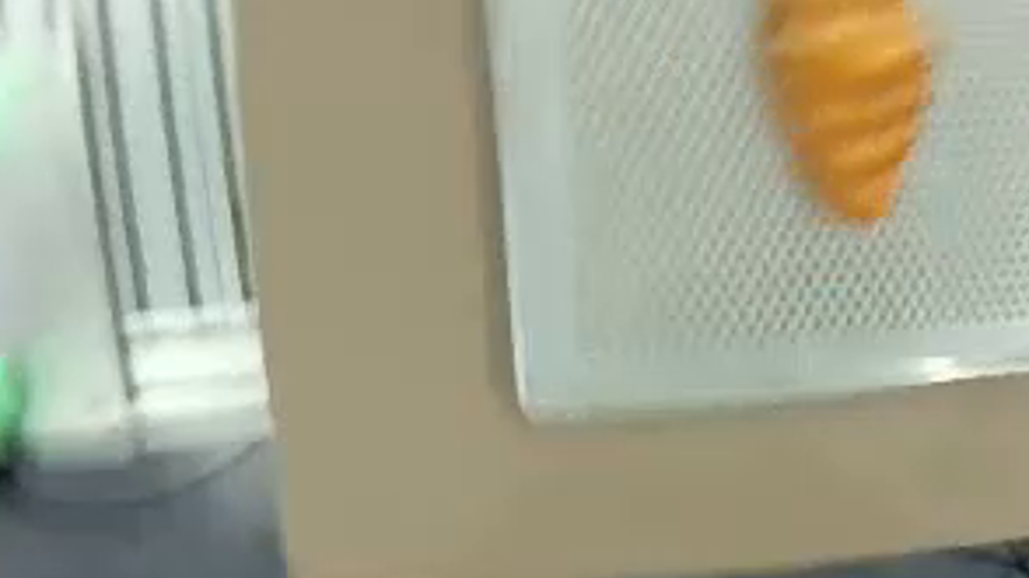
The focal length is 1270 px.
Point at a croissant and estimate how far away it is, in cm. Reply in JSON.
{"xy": [845, 47], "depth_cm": 51.6}
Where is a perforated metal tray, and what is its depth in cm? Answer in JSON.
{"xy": [684, 274], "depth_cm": 57.1}
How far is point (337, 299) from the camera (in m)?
0.55
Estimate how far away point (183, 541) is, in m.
1.52
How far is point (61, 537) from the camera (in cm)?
148.8
